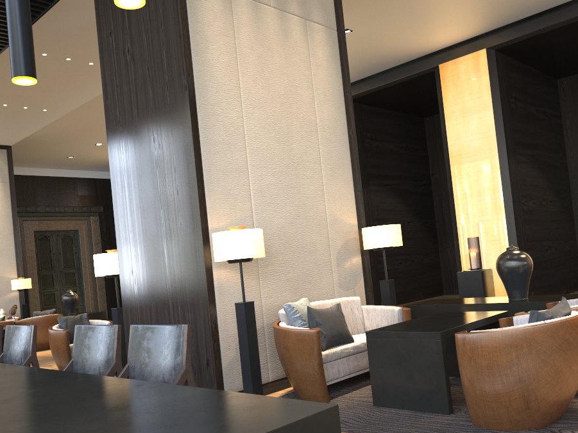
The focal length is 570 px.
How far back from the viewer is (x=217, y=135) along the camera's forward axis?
180 inches

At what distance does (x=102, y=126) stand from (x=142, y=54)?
7.88 meters

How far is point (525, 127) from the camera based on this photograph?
979cm

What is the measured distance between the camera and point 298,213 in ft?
16.9

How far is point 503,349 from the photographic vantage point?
9.79 feet

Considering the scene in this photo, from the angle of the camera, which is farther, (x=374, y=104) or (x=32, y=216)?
(x=32, y=216)

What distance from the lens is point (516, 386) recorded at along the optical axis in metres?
2.97

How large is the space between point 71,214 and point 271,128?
1254 cm

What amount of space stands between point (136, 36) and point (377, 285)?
7.54 m

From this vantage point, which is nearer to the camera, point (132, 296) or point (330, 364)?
point (330, 364)

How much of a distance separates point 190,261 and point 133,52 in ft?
6.26

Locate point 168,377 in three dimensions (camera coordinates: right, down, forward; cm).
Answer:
(-52, 70, 242)

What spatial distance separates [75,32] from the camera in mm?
7171

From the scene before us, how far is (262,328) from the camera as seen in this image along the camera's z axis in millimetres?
4641

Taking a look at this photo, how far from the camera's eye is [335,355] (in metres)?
4.31

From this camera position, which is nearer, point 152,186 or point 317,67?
point 152,186

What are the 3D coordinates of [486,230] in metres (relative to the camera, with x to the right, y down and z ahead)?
(3.21, 0.23, 9.25)

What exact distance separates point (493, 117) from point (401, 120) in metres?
3.53

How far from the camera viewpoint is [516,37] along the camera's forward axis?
895 cm

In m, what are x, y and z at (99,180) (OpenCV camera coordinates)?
(-5.60, -1.07, 16.84)

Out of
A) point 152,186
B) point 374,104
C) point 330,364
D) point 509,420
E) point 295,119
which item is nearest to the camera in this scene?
point 509,420

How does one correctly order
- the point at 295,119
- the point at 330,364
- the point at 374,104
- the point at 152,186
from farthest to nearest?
the point at 374,104, the point at 295,119, the point at 152,186, the point at 330,364

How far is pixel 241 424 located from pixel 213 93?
3749 mm
